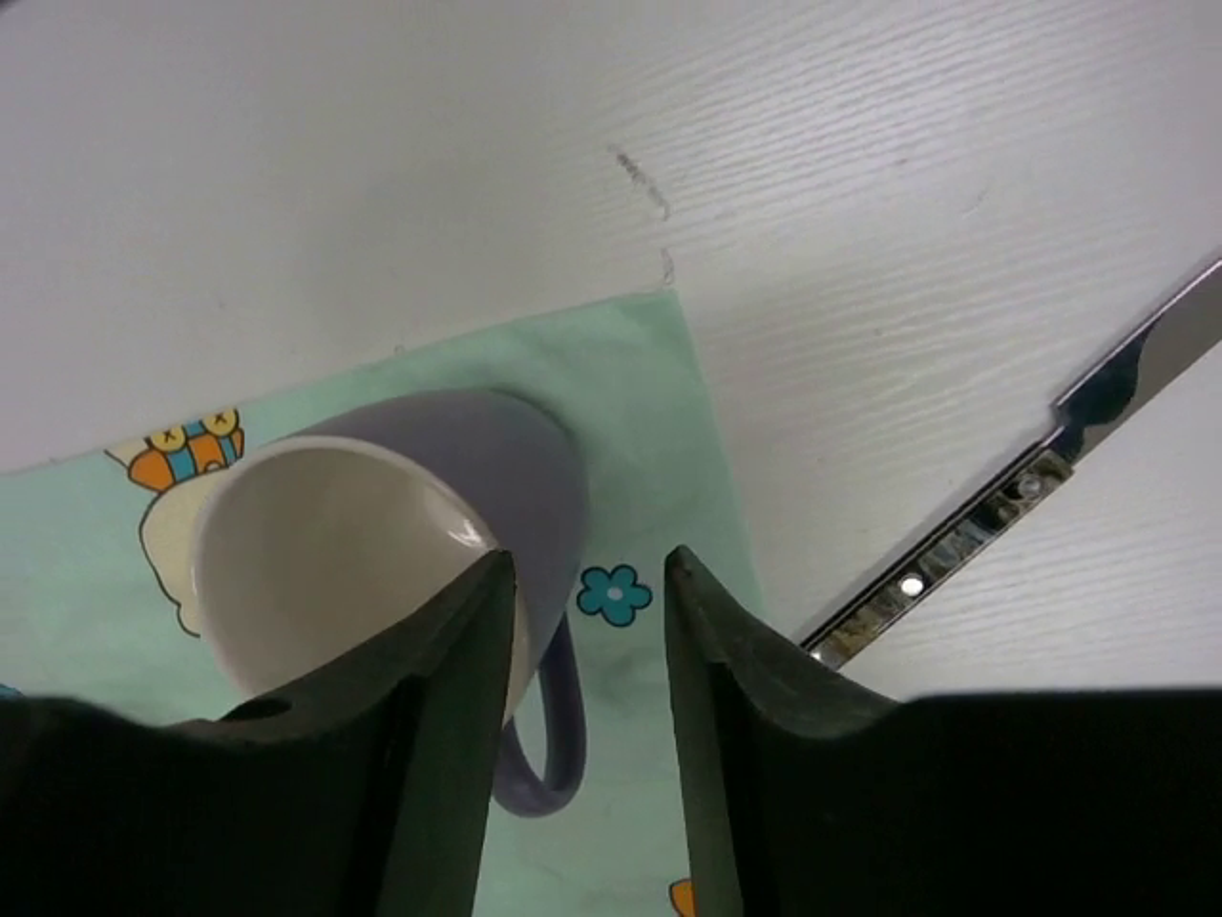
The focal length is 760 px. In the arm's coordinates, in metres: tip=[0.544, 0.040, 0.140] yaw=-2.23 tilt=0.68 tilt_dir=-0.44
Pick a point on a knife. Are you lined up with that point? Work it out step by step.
Knife: at (1032, 488)
Spot straight below the gripper: (656, 456)
Gap right in the image: about 0.116 m
Gap up in the image: about -0.008 m
Image right, in the arm's axes = (cos(yaw), sin(yaw)) = (cos(-2.23), sin(-2.23)) = (-0.612, -0.790)
Image up, in the arm's axes = (-sin(yaw), cos(yaw)) = (0.790, -0.612)
Move = gap right * image right + gap up * image up = 0.116 * (-0.612, -0.790) + (-0.008) * (0.790, -0.612) = (-0.077, -0.087) m
Goal = tip + move = (0.544, 0.040) + (-0.077, -0.087) = (0.467, -0.047) m
Length of the move = sqrt((-0.077)^2 + (-0.087)^2) = 0.116 m
Lined up (within 0.02 m)? 0.116 >= 0.02, so no
